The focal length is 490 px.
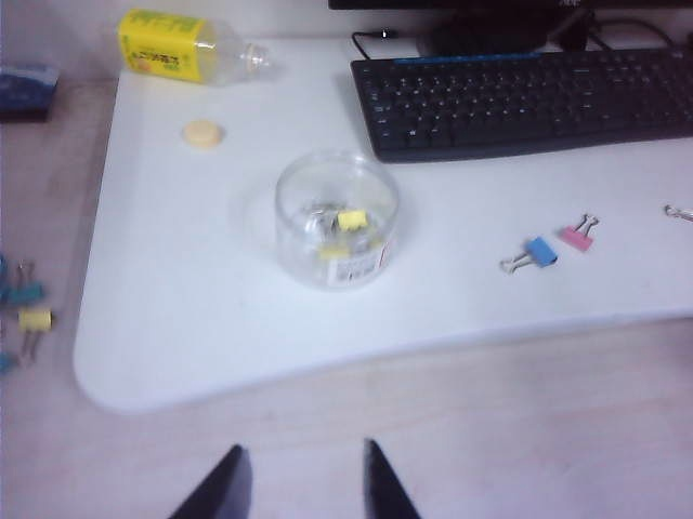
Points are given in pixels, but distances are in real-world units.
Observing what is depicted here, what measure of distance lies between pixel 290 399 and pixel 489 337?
0.172 meters

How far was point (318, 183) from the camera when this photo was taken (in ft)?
1.384

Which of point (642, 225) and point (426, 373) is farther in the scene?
point (642, 225)

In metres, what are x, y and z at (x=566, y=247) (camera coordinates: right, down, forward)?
(0.192, -0.012, 0.449)

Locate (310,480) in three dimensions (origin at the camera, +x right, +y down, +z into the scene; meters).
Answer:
(-0.034, 0.162, 0.364)

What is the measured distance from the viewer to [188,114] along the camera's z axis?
1.681 ft

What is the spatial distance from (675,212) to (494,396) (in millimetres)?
264

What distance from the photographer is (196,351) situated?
0.358 metres

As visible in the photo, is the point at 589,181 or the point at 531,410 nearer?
the point at 531,410

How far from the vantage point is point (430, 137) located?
49.3cm

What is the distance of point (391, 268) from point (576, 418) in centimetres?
19.8

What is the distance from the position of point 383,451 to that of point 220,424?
128mm

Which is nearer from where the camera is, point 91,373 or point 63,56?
point 91,373

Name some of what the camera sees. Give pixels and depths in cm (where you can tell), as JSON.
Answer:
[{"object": "round transparent plastic box", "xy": [337, 220]}, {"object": "white board", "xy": [218, 345], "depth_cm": 36.3}, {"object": "yellow-labelled bottle", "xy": [184, 44], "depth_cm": 50.3}]

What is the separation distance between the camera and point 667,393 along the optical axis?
43.2cm

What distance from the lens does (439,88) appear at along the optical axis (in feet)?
1.741

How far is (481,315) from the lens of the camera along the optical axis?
398mm

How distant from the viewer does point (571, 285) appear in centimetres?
42.4
